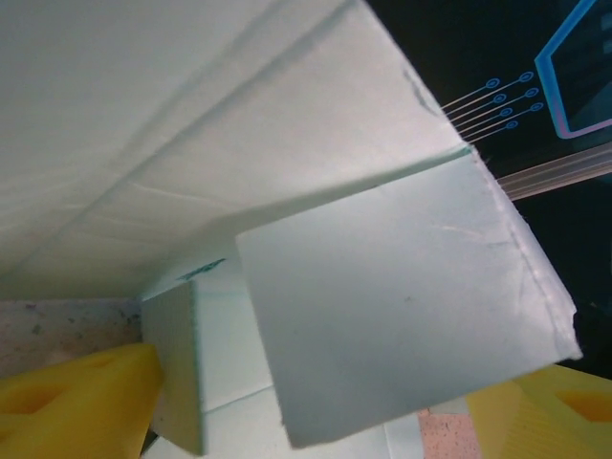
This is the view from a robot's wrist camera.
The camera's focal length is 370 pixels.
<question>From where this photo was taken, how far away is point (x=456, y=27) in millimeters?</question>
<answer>435</answer>
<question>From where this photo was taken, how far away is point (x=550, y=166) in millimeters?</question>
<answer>681</answer>
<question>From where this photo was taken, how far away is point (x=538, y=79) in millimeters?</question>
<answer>510</answer>
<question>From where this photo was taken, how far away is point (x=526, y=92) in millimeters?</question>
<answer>529</answer>
